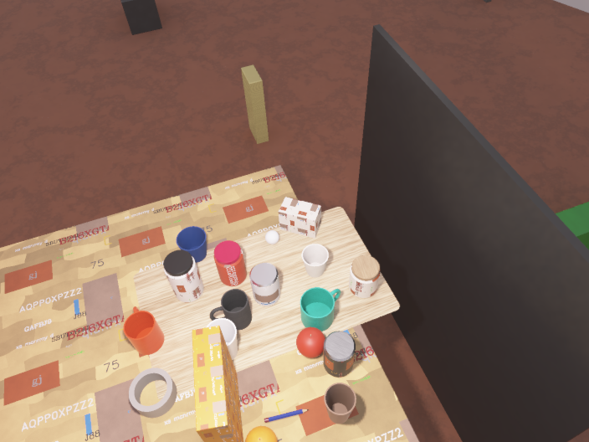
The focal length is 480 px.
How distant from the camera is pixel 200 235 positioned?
55.11 inches

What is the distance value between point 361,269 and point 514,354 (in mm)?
421

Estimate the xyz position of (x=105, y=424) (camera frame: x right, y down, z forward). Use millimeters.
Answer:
(-440, 475, 1139)

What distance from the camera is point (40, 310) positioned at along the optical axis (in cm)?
133.0

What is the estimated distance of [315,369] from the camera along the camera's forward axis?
119.9cm

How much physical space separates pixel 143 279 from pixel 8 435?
0.47 meters

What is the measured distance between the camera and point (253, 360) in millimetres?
1219

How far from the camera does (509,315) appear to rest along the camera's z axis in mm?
1154

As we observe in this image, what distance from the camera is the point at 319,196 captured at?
2.39 m

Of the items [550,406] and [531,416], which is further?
[531,416]

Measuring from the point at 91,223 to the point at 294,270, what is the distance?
25.96 inches

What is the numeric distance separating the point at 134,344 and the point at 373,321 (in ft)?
3.48

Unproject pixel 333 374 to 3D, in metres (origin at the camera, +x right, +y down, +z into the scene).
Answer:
(0.094, 0.370, 1.173)

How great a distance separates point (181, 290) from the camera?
4.165 feet

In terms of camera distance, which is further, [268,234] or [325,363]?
[268,234]

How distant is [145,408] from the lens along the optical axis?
43.75 inches

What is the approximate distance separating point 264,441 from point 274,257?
0.51 meters

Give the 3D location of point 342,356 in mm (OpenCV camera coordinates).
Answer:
(109, 307, 1103)

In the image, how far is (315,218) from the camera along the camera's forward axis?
1.38 meters

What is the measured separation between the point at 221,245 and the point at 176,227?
0.875 feet
